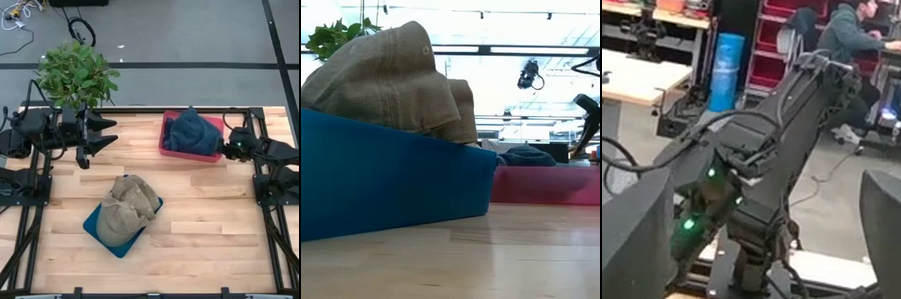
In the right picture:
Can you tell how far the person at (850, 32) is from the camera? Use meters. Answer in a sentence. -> It's 4.0 m away.
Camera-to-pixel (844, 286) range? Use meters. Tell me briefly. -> Close to 0.8 m.
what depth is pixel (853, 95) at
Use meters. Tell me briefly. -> Roughly 0.7 m from the viewpoint.
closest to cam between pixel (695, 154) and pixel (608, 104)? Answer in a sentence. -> Pixel (695, 154) is nearer the lens.
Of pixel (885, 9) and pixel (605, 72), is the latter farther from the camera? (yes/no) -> no
